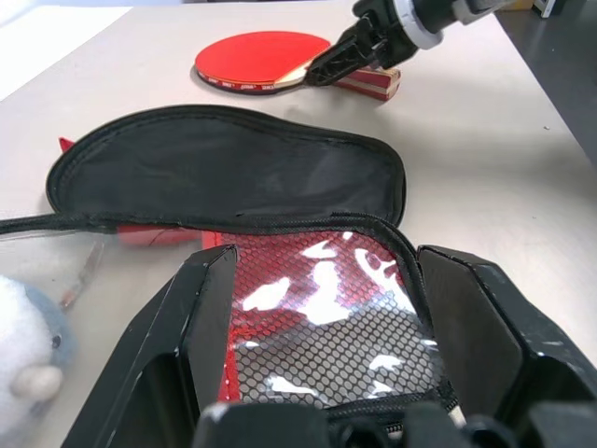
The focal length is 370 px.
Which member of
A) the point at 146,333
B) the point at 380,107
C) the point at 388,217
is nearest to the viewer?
the point at 146,333

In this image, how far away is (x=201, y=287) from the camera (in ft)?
0.236

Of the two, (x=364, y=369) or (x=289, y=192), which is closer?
(x=364, y=369)

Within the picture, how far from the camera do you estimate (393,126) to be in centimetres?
32.8

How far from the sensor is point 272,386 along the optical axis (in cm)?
16.4

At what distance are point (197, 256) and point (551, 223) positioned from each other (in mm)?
243

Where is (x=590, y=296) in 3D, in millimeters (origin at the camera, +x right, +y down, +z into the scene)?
(162, 39, 201)

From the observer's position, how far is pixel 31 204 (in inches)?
11.12

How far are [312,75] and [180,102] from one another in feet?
0.472

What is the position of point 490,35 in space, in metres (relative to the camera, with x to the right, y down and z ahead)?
(0.240, -0.239, 0.454)

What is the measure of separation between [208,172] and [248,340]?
0.537 feet

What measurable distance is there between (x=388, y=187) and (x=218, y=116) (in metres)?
0.184

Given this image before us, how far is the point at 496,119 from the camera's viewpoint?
0.324 meters

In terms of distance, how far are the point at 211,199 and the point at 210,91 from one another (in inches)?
7.17

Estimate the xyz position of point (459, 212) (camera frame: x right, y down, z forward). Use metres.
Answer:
(0.110, -0.009, 0.250)

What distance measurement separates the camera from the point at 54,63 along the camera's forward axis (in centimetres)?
49.5

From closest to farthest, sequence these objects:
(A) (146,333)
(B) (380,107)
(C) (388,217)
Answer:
(A) (146,333) → (C) (388,217) → (B) (380,107)

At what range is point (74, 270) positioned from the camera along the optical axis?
0.238m

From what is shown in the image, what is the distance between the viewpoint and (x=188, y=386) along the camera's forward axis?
6.3cm

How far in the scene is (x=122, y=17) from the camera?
619mm

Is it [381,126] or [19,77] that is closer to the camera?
[381,126]

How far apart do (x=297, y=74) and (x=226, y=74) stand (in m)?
0.081

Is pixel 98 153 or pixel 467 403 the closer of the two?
pixel 467 403
